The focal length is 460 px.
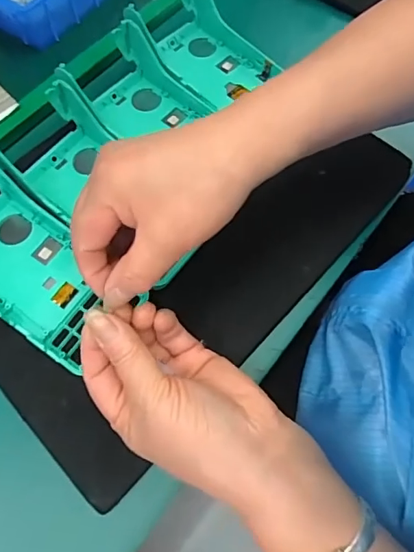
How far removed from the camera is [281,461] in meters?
0.244

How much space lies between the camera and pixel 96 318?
0.254 meters

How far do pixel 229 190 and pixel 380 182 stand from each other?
20.5cm

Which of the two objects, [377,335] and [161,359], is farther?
[377,335]

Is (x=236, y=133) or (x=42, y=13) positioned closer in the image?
(x=236, y=133)

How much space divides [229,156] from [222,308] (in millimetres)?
142

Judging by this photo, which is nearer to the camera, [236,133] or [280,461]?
[236,133]

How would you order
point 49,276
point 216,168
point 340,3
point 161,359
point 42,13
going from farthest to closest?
point 340,3 > point 42,13 > point 49,276 > point 161,359 > point 216,168

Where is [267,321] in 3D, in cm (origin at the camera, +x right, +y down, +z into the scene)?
(4.2, 3.1, 33.4)

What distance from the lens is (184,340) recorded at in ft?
0.946

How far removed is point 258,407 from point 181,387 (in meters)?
0.043

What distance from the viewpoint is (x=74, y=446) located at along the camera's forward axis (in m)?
0.300

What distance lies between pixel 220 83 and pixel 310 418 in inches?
11.67

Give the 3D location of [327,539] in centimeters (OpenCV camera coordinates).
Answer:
(5.6, 12.4, 23.8)

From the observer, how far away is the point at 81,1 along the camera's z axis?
16.25 inches

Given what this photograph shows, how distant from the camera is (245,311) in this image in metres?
0.335

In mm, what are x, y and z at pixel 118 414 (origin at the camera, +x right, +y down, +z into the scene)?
(-50, 75, 263)

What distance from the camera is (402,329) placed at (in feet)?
1.099

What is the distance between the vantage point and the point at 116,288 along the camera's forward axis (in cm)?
24.4

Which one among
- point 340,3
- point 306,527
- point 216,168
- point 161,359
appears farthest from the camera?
point 340,3

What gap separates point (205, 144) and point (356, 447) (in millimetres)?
253

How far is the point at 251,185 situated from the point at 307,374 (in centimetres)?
23.1

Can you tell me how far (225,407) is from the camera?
0.247 meters
